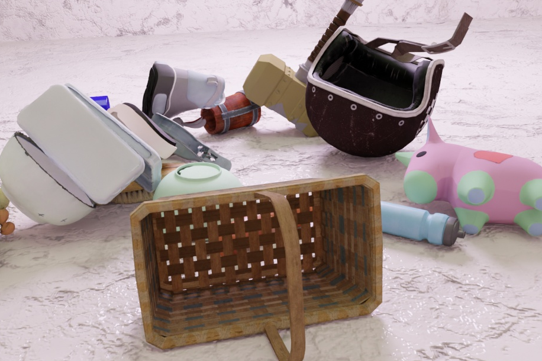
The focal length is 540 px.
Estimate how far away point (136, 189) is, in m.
0.857
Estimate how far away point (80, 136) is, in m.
0.758
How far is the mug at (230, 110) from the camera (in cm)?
116.3
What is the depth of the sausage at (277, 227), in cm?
72.1
